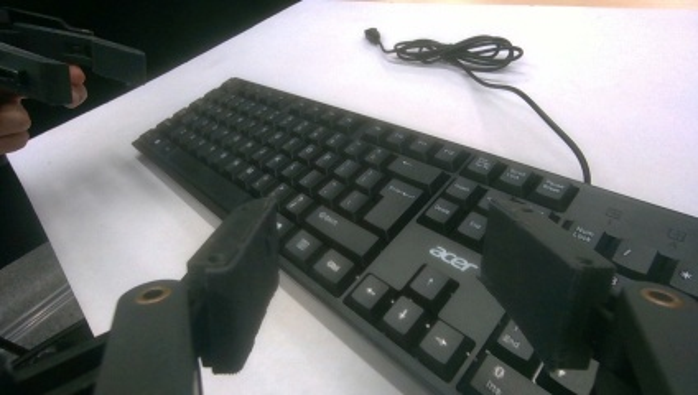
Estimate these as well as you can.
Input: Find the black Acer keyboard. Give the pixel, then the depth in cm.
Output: x=330, y=173, 23.2 cm
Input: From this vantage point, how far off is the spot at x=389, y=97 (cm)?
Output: Roughly 32.2 cm.
